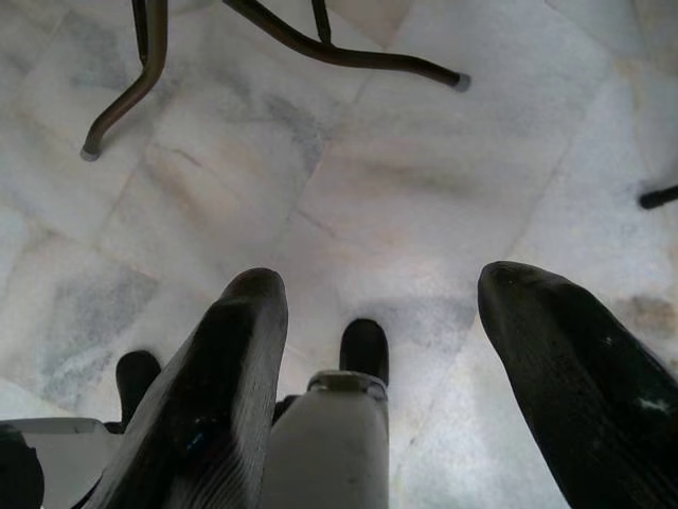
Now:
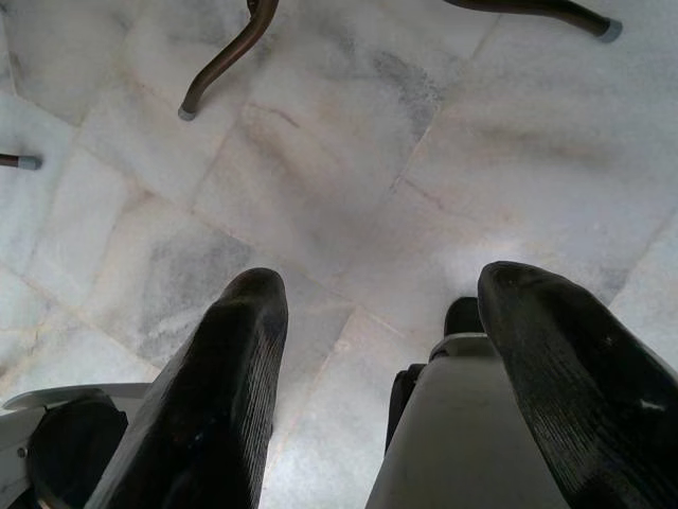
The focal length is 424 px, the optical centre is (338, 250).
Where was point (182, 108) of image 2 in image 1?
[84, 149]
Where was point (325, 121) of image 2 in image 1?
[225, 160]
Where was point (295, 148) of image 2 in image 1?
[197, 186]
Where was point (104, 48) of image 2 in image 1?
[0, 89]
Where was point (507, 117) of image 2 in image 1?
[386, 154]
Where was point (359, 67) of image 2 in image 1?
[254, 111]
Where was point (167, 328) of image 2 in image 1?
[74, 367]
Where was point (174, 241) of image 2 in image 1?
[79, 279]
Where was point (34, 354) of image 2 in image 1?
out of view
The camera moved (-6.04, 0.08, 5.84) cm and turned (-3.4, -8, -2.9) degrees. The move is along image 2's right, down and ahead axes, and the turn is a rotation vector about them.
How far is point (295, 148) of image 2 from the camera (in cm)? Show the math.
Same point in image 1: (197, 186)
Lens distortion: small
Without the rotation = (197, 186) rotated by (3.4, 8, 2.9) degrees = (263, 157)
Disparity in x = 263 - 295 = -32 px
Pixels from centre = 263 - 338 = -75 px
Depth = (focal length * move right - pixels from centre * move ahead) / disparity = (424 * (-6.04) - (-75) * 5.84) / (-32) = (-2560.96 - (-438)) / (-32) = -2122.96 / (-32) = 66.3 cm
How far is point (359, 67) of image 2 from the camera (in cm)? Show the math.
Same point in image 1: (254, 111)
Lens distortion: small
Without the rotation = (254, 111) rotated by (3.4, 8, 2.9) degrees = (321, 82)
Disparity in x = 321 - 359 = -38 px
Pixels from centre = 321 - 338 = -17 px
Depth = (focal length * move right - pixels from centre * move ahead) / disparity = (424 * (-6.04) - (-17) * 5.84) / (-38) = (-2560.96 - (-99.28)) / (-38) = -2461.68 / (-38) = 64.8 cm
